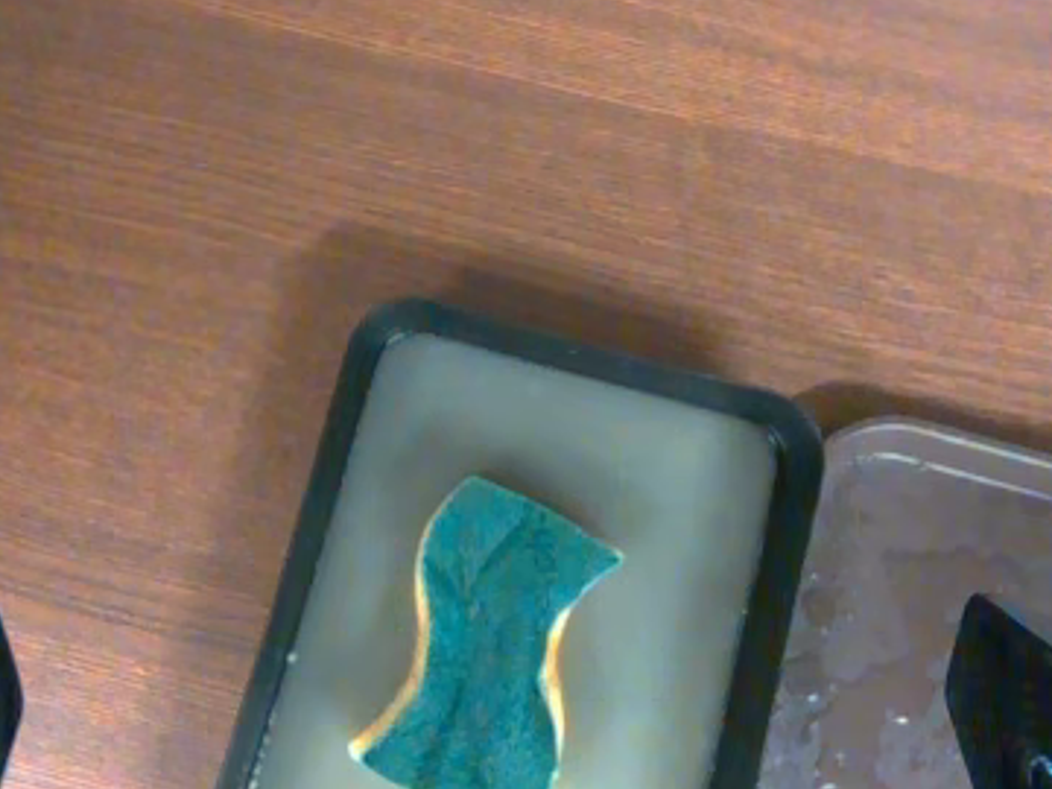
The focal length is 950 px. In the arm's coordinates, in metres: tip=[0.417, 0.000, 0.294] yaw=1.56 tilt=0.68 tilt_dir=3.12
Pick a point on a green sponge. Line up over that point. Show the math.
Green sponge: pixel (466, 740)
Going straight down, the gripper lands at: (479, 569)
Error right in the image ≈ -0.004 m
Error up in the image ≈ -0.061 m
Image right, in the arm's axes = (cos(yaw), sin(yaw)) = (cos(1.56), sin(1.56)) = (0.011, 1.000)
Image up, in the arm's axes = (-sin(yaw), cos(yaw)) = (-1.000, 0.011)
Move = error right × image right + error up × image up = -0.004 × (0.011, 1.000) + (-0.061) × (-1.000, 0.011) = (0.061, -0.005) m
Goal = tip + move = (0.417, 0.000) + (0.061, -0.005) = (0.478, -0.005) m
Distance to move = √(0.061² + (-0.005)²) = 0.061 m
Lined up before moving (within 0.02 m)? 0.061 ≥ 0.02, so no
